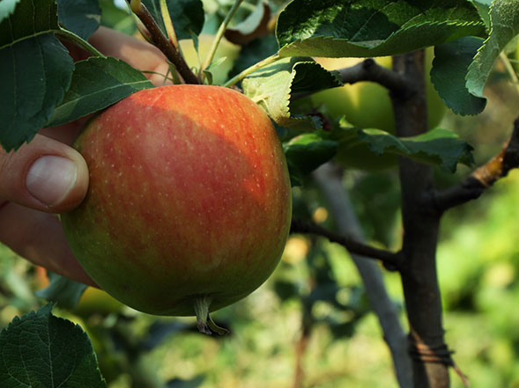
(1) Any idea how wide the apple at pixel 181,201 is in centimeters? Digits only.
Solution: 7.4
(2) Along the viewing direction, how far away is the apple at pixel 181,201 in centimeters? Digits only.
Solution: 35.0
